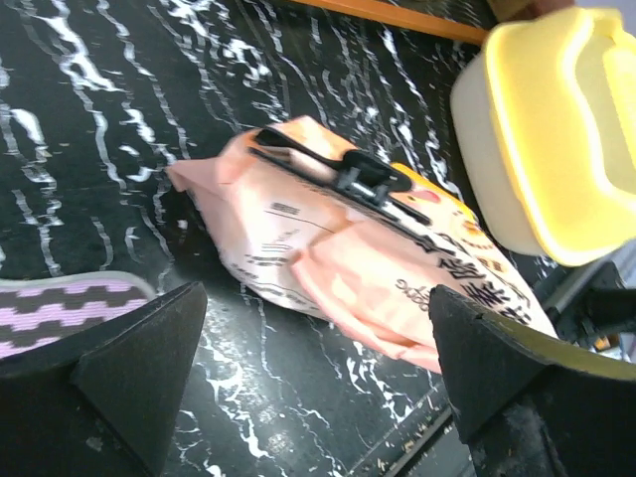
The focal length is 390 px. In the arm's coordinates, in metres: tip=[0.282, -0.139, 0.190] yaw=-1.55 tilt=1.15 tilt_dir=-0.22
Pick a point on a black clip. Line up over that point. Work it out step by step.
Black clip: pixel (349, 174)
Spot straight below the gripper: (206, 309)
Offset right in the image ≈ 0.017 m
Offset up in the image ≈ 0.054 m
Image right, in the arm's axes = (cos(yaw), sin(yaw)) = (cos(-1.55), sin(-1.55)) = (0.021, -1.000)
Image up, in the arm's axes = (-sin(yaw), cos(yaw)) = (1.000, 0.021)
Move = offset right × image right + offset up × image up = 0.017 × (0.021, -1.000) + 0.054 × (1.000, 0.021) = (0.054, -0.016) m
Goal = tip + move = (0.282, -0.139) + (0.054, -0.016) = (0.336, -0.155) m
Distance to move = √(0.054² + (-0.016)²) = 0.056 m
Lined up to begin with (within 0.02 m)? 0.056 ≥ 0.02, so no
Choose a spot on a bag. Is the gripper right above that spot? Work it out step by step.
Bag: pixel (338, 248)
Spot straight below the gripper: (206, 309)
Offset right in the image ≈ 0.053 m
Offset up in the image ≈ 0.036 m
Image right, in the arm's axes = (cos(yaw), sin(yaw)) = (cos(-1.55), sin(-1.55)) = (0.021, -1.000)
Image up, in the arm's axes = (-sin(yaw), cos(yaw)) = (1.000, 0.021)
Move = offset right × image right + offset up × image up = 0.053 × (0.021, -1.000) + 0.036 × (1.000, 0.021) = (0.037, -0.052) m
Goal = tip + move = (0.282, -0.139) + (0.037, -0.052) = (0.319, -0.191) m
Distance to move = √(0.037² + (-0.052)²) = 0.064 m
Lined up (within 0.02 m)? 0.064 ≥ 0.02, so no
